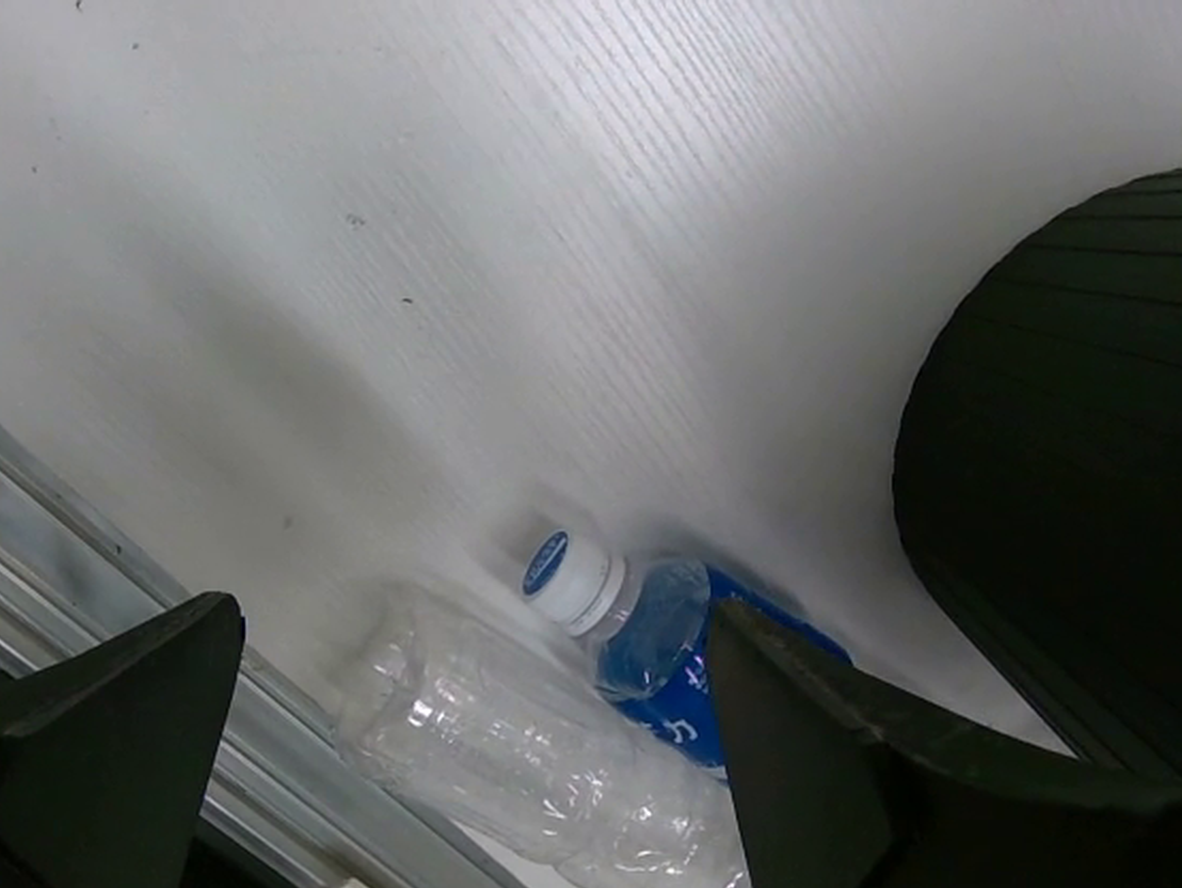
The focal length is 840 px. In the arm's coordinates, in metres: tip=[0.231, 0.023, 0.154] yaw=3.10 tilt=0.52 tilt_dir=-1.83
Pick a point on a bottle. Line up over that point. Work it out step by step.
Bottle: pixel (634, 613)
Going straight down, the gripper lands at: (432, 413)
Gap right in the image ≈ 0.067 m
Gap up in the image ≈ -0.067 m
Image right, in the arm's axes = (cos(yaw), sin(yaw)) = (cos(3.10), sin(3.10)) = (-0.999, 0.042)
Image up, in the arm's axes = (-sin(yaw), cos(yaw)) = (-0.042, -0.999)
Move = gap right · image right + gap up · image up = 0.067 · (-0.999, 0.042) + (-0.067) · (-0.042, -0.999) = (-0.064, 0.070) m
Goal = tip + move = (0.231, 0.023) + (-0.064, 0.070) = (0.167, 0.093) m
Length of the move = √((-0.064)² + 0.070²) = 0.095 m
Lined up already (within 0.02 m)? 0.095 ≥ 0.02, so no
